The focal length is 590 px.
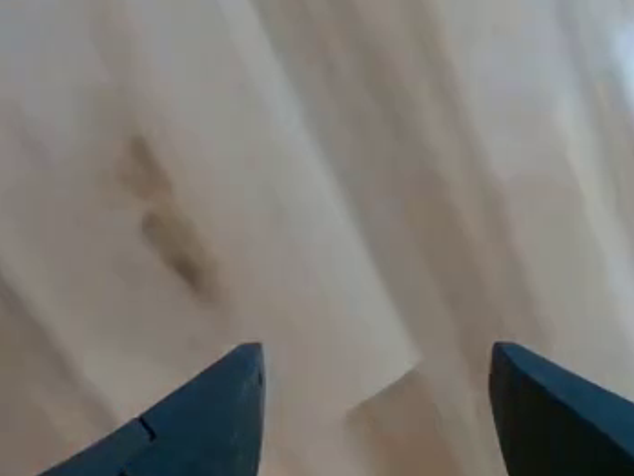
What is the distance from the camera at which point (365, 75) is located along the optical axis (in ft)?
0.601

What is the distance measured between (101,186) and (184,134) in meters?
0.027

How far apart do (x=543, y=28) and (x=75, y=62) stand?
15.3 cm

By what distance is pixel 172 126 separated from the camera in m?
0.163

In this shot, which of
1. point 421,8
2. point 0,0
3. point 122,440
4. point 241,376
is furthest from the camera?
point 421,8

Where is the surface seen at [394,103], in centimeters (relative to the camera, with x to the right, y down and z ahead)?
(2.4, -4.2, 18.8)

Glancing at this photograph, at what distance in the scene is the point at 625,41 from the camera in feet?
0.726

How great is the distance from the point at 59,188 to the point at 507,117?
14.5 cm

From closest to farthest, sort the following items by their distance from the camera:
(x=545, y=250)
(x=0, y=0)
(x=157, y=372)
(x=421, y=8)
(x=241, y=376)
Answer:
(x=241, y=376), (x=0, y=0), (x=157, y=372), (x=421, y=8), (x=545, y=250)

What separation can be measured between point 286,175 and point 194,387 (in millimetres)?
101

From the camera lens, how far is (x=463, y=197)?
0.659 feet

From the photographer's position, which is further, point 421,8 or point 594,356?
point 594,356

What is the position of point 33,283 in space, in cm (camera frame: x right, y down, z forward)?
(-7.4, 1.2, 15.4)

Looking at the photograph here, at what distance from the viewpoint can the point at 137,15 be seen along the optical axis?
158 mm

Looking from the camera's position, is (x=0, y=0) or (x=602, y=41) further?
(x=602, y=41)

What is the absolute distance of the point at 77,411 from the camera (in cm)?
16.0

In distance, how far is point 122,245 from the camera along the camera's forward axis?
161mm

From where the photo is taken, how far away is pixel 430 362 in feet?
0.664

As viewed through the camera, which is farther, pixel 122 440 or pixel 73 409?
pixel 73 409

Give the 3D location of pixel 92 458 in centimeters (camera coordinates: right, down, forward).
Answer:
(-2.5, 2.4, 6.3)

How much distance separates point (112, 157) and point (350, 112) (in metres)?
0.071

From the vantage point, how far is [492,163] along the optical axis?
20.4cm

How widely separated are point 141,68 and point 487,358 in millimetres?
150
